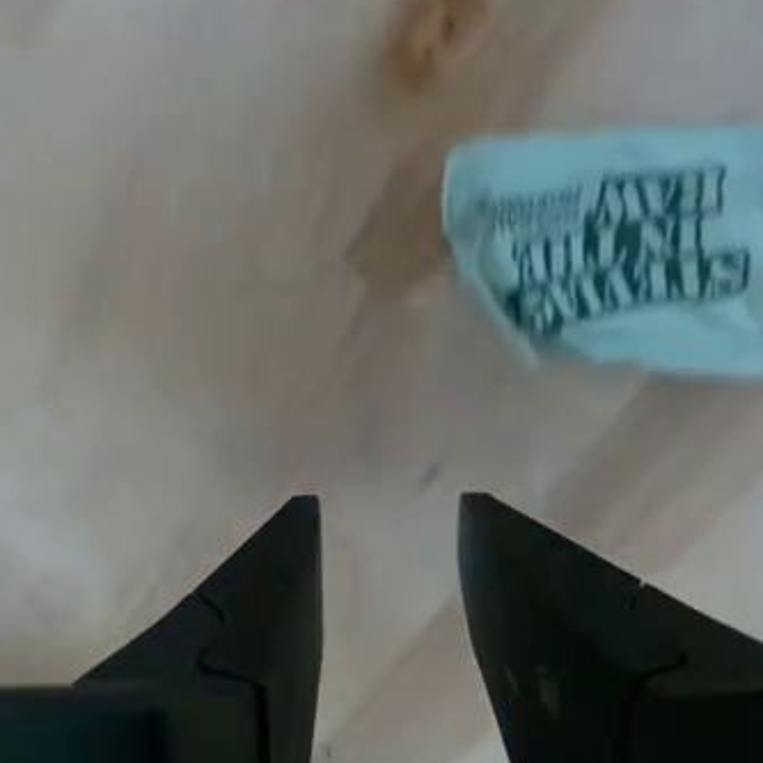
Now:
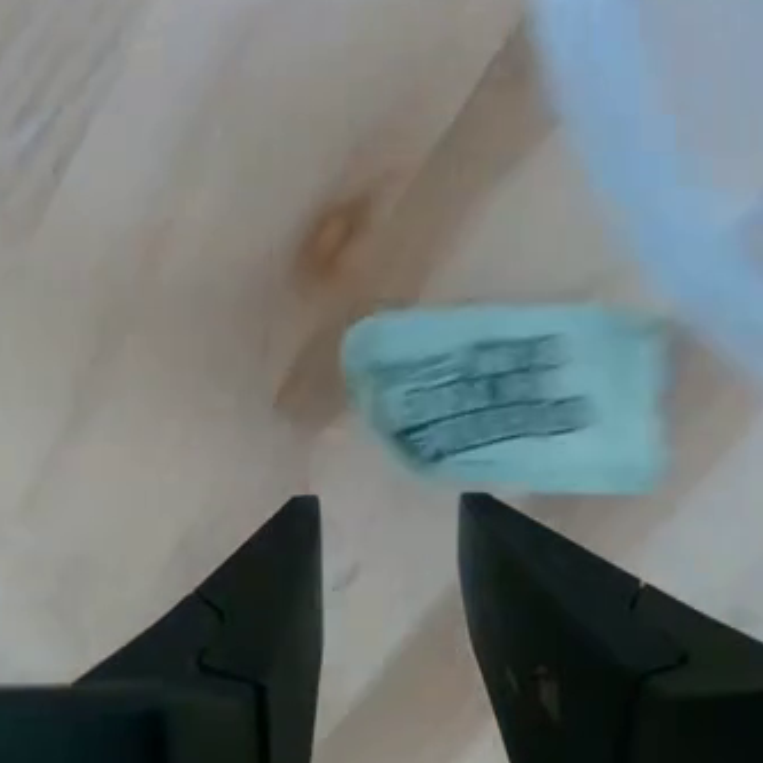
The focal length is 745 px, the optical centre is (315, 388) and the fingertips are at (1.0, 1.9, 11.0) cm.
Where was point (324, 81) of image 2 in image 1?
out of view
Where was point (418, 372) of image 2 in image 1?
[533, 214]
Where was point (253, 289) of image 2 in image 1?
[322, 108]
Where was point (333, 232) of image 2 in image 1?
[430, 27]
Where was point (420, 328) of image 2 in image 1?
[541, 155]
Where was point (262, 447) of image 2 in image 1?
[326, 312]
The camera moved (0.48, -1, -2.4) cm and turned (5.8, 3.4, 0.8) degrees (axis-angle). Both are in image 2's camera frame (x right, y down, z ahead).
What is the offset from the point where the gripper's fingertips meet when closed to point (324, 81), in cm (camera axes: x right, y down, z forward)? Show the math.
Same point in image 1: out of view, so can't triangulate
Depth by eye: about 10.9 cm
Right of the camera = (x - centre x) * depth / focal length = (324 - 315) * 10.9 / 745 = 0.1 cm
Down from the camera = (y - centre y) * depth / focal length = (81 - 388) * 10.9 / 745 = -4.5 cm
From the fingertips = (right, down, depth) - fingertips = (0.1, -4.5, 10.9) - (1.0, 1.9, 11.0) = (-0.9, -6.4, -0.1) cm
Between the fingers? no
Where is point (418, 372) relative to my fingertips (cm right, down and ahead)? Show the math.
Same point in image 1: (533, 214)
Lens distortion: small
Without the rotation = (533, 214) rotated by (-5.8, -3.4, -0.8) degrees = (480, 291)
Parallax in y = 291 - 372 = -81 px
Pixels from centre = 291 - 388 = -97 px
Depth = (focal length * move down - pixels from centre * move ahead) / parallax = (745 * (-1) - (-97) * (-2.4)) / (-81) = (-745 - 232.8) / (-81) = -977.8 / (-81) = 12.1 cm
Right of the camera = (x - centre x) * depth / focal length = (418 - 315) * 12.1 / 745 = 1.7 cm
Down from the camera = (y - centre y) * depth / focal length = (372 - 388) * 12.1 / 745 = -0.3 cm
From the fingertips = (right, down, depth) - fingertips = (1.7, -0.3, 12.1) - (1.0, 1.9, 11.0) = (0.7, -2.2, 1.1) cm
Between the fingers? no
